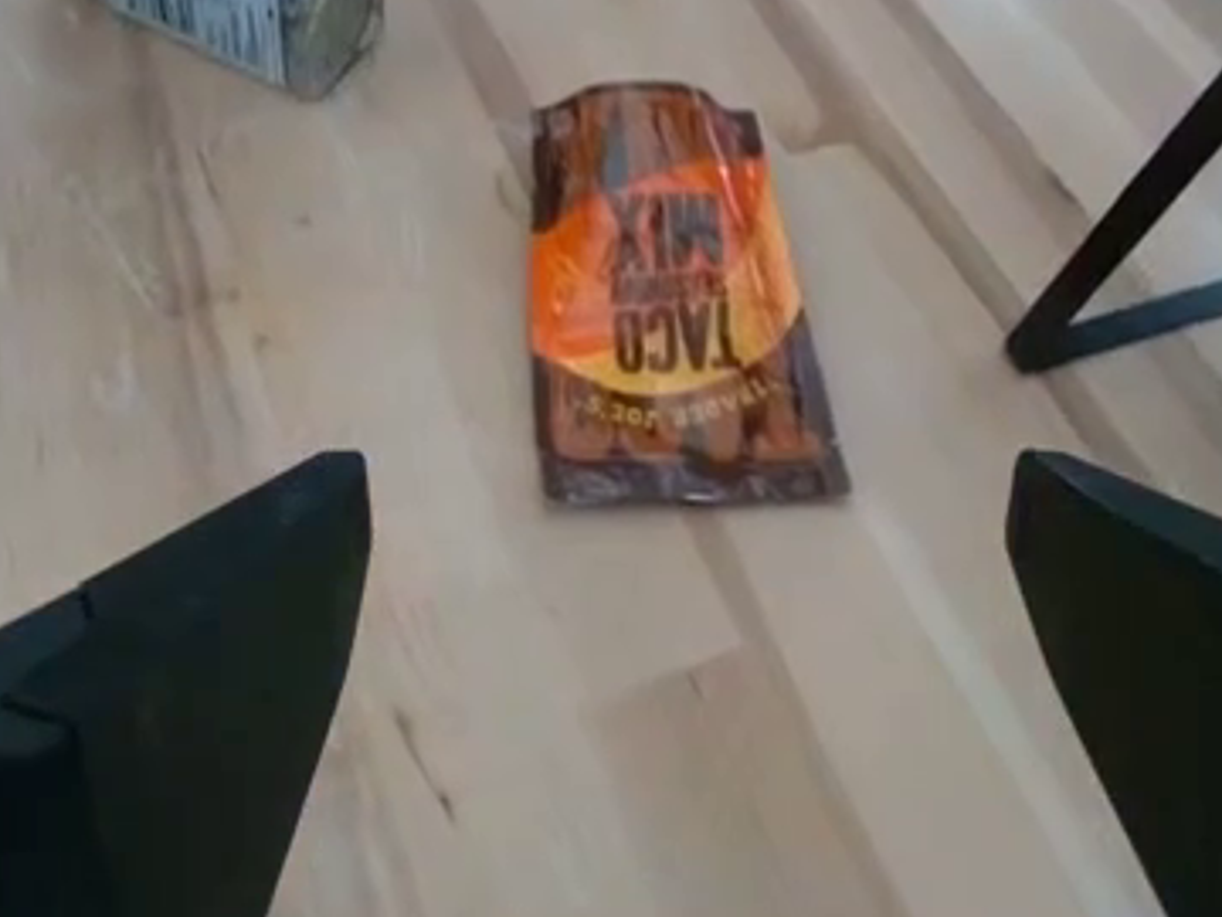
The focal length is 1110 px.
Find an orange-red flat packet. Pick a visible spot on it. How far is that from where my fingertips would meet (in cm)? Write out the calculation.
Where the fingertips would meet: at (703, 501), depth: about 10.9 cm
Orange-red flat packet: at (673, 337), depth: about 29.9 cm
Forward = object depth - fingertip depth = 29.9 - 10.9 = 19.0 cm
Right of the fingertips: about 1.0 cm
Down from the fingertips: about -1.2 cm
Total distance = sqrt(forward^2 + right^2 + down^2) = sqrt(19.0^2 + 1.0^2 + (-1.2)^2) = 19.1 cm
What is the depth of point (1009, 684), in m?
0.266
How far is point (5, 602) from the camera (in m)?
0.242
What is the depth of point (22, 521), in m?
0.253
